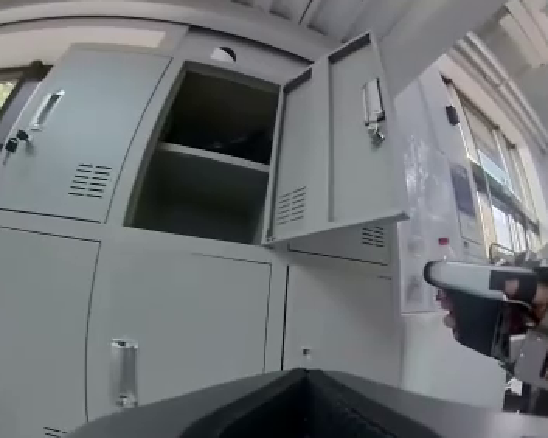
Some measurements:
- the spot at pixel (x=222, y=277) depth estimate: 0.38 m
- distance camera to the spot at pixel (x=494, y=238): 2.06 m
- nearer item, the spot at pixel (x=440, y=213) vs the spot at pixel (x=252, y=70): the spot at pixel (x=252, y=70)
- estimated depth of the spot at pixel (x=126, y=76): 0.45 m
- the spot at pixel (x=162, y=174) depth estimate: 0.57 m
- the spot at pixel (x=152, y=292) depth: 0.34 m
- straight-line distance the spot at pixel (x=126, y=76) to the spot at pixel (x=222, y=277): 0.48 m
